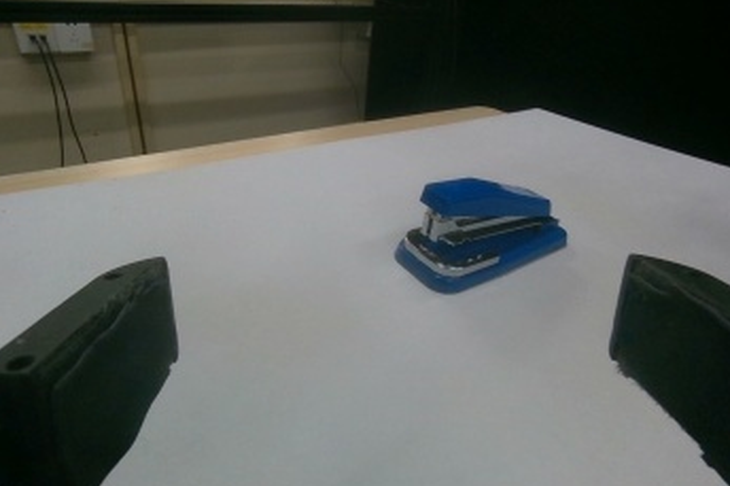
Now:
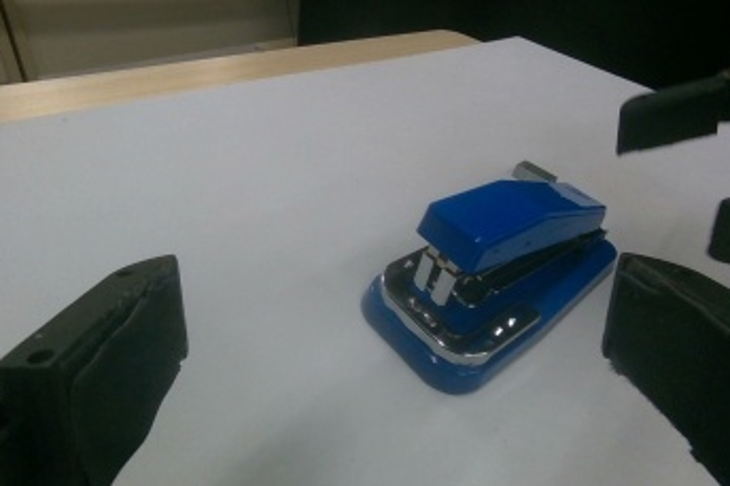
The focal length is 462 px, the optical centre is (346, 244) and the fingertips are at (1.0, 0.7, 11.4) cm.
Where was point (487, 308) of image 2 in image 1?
[465, 248]
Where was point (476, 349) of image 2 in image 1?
[454, 264]
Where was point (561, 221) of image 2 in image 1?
[509, 201]
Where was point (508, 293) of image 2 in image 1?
[481, 243]
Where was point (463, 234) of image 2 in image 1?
[440, 197]
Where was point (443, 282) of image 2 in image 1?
[434, 228]
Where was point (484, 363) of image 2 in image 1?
[461, 276]
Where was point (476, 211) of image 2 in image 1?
[451, 188]
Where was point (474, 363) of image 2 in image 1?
[454, 275]
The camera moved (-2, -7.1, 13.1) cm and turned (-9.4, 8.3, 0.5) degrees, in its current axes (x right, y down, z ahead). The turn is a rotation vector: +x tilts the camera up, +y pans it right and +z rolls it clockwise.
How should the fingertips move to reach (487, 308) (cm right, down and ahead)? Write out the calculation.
In image 1: (465, 248)
Lens distortion: small
Corrected for the turn = (465, 248) rotated by (9.4, -8.3, -0.5) degrees = (396, 172)
Shift in y = 172 − 308 = -136 px
Pixels from centre = 172 − 244 = -72 px
Depth = (focal length × move down − pixels from centre × move ahead) ÷ shift = (462 × (-7.1) − (-72) × 13.1) ÷ (-136) = (-3280.2 − (-943.2)) ÷ (-136) = -2337 ÷ (-136) = 17.2 cm
Right of the camera = (x − centre x) × depth ÷ focal length = (487 − 346) × 17.2 ÷ 462 = 5.2 cm
Down from the camera = (y − centre y) × depth ÷ focal length = (308 − 244) × 17.2 ÷ 462 = 2.4 cm
From the fingertips = (right, down, depth) − fingertips = (5.2, 2.4, 17.2) − (1.0, 0.7, 11.4) = (4.2, 1.7, 5.8) cm
Is that point where the fingertips would close? no
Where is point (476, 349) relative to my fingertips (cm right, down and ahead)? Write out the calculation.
In image 1: (454, 264)
Lens distortion: small
Corrected for the turn = (454, 264) rotated by (9.4, -8.3, -0.5) degrees = (385, 188)
Shift in y = 188 − 349 = -161 px
Pixels from centre = 188 − 244 = -56 px
Depth = (focal length × move down − pixels from centre × move ahead) ÷ shift = (462 × (-7.1) − (-56) × 13.1) ÷ (-161) = (-3280.2 − (-733.6)) ÷ (-161) = -2546.6 ÷ (-161) = 15.8 cm
Right of the camera = (x − centre x) × depth ÷ focal length = (476 − 346) × 15.8 ÷ 462 = 4.4 cm
Down from the camera = (y − centre y) × depth ÷ focal length = (349 − 244) × 15.8 ÷ 462 = 3.6 cm
From the fingertips = (right, down, depth) − fingertips = (4.4, 3.6, 15.8) − (1.0, 0.7, 11.4) = (3.4, 2.9, 4.4) cm
Is that point where the fingertips would close? no
